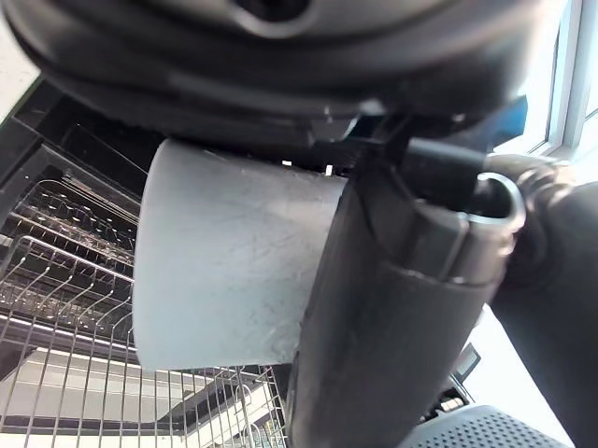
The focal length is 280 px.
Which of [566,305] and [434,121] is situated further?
[566,305]

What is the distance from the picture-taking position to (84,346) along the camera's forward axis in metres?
0.390

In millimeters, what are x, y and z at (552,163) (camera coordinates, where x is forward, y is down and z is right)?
(157, -39, 134)

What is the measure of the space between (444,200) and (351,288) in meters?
0.025

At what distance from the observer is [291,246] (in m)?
0.076

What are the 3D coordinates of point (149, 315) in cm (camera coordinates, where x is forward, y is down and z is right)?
(7.2, 2.0, -4.1)

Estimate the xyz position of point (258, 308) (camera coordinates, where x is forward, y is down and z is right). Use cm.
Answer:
(7.8, 2.0, -1.5)

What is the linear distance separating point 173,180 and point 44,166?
10.38 inches

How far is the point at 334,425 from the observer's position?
6.8 centimetres

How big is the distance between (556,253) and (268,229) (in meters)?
0.133

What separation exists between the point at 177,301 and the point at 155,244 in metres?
0.016

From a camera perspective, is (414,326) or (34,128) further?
(34,128)

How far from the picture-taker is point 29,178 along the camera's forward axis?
24.7cm

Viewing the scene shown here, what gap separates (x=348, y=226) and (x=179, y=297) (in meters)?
0.047

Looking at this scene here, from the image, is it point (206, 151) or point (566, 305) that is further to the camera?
point (566, 305)

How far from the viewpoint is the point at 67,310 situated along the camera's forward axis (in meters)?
0.361

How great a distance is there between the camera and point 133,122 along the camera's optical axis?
60 mm

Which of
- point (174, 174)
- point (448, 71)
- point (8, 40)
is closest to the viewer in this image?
point (448, 71)

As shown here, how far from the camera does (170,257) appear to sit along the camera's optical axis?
7.1cm

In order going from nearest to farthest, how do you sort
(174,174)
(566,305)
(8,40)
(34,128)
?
(174,174)
(566,305)
(8,40)
(34,128)

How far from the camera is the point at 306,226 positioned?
0.250 ft

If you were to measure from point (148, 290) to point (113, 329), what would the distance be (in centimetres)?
42.1

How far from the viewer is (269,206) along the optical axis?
0.077m
